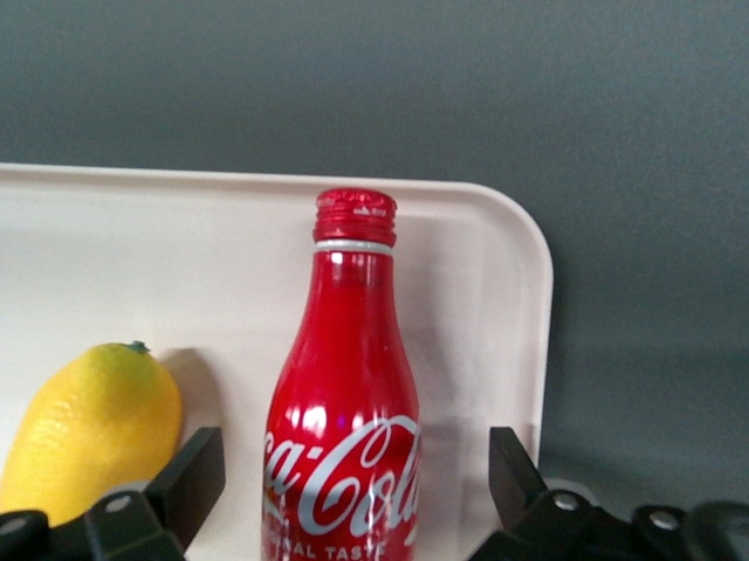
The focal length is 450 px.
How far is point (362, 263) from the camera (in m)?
0.147
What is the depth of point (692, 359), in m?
0.166
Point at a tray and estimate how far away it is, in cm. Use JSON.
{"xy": [189, 263], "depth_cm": 20.3}
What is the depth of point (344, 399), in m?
0.136
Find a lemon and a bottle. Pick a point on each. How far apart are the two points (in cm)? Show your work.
Lemon: at (100, 429), depth ≈ 15.1 cm
Bottle: at (342, 429), depth ≈ 13.3 cm
Gap in the image plane ≈ 8.3 cm
Depth gap = 15.1 - 13.3 = 1.8 cm
Distance = √(gap in the image plane² + depth gap²) = √(8.3² + 1.8²) = 8.5 cm
